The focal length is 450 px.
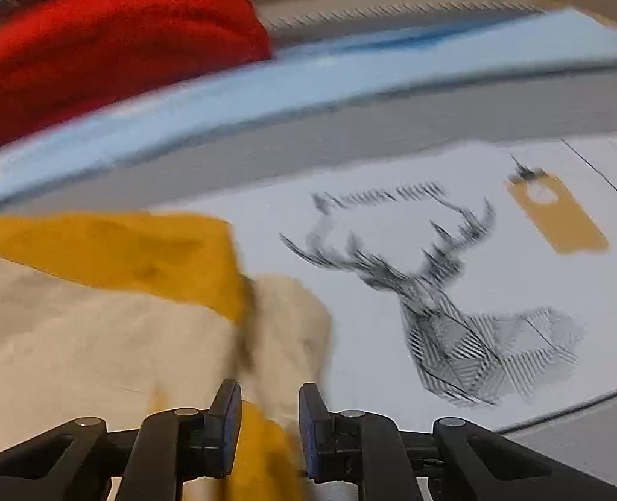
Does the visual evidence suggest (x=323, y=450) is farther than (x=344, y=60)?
No

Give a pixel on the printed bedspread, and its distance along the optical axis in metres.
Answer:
[546, 317], 0.292 metres

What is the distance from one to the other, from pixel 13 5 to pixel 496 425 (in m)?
0.964

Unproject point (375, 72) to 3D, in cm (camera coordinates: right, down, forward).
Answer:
(10.8, -28.0, 66.1)

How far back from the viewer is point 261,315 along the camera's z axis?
0.274 metres

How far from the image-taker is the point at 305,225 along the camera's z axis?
0.415 metres

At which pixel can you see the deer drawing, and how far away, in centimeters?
(450, 317), 30.7 centimeters

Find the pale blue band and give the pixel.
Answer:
[335,82]

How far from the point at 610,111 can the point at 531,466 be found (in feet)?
2.209

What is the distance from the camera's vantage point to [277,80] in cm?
66.3

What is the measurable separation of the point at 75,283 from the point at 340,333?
18.2 centimetres

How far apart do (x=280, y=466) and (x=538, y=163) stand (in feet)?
1.378

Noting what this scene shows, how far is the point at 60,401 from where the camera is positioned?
20.3 cm

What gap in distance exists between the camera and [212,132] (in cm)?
61.0

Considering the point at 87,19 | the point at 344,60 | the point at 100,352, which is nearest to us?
the point at 100,352

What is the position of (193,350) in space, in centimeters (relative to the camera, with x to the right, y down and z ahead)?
(-6.1, 5.3, 22.9)

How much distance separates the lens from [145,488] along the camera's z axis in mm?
62

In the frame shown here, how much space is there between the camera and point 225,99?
2.106 feet

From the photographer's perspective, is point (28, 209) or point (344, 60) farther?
point (344, 60)

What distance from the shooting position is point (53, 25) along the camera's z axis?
1.877 ft
